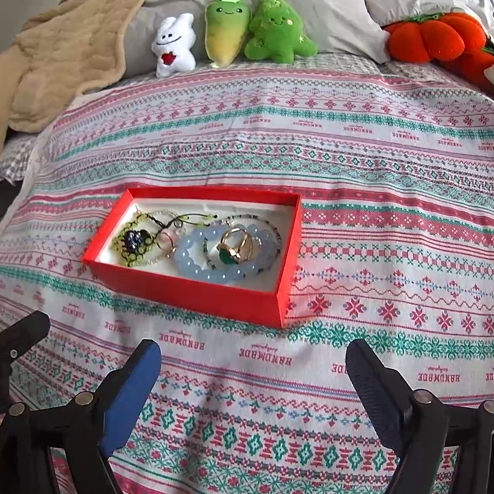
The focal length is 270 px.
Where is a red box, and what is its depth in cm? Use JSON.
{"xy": [230, 302], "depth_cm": 18.6}
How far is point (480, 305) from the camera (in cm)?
18.0
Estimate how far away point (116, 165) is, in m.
0.331
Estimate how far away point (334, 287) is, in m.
0.216
